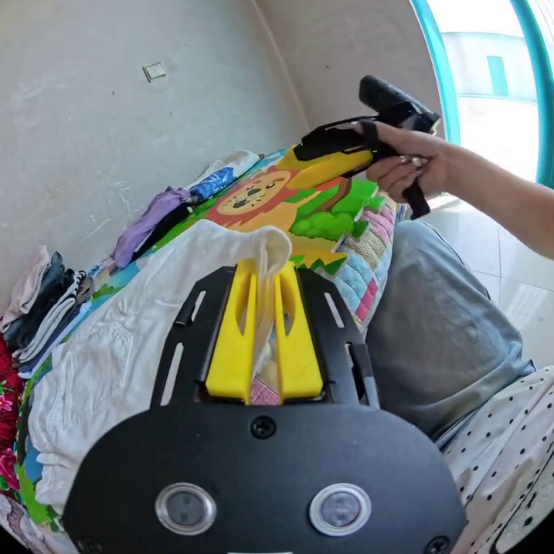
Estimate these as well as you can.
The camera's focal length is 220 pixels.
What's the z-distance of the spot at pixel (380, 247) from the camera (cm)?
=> 43.3
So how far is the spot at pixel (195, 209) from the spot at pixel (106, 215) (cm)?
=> 59.6
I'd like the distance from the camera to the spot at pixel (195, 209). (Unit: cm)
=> 98.2
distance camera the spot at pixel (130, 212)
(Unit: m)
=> 1.090
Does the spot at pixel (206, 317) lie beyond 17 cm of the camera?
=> no
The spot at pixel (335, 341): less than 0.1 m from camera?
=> yes
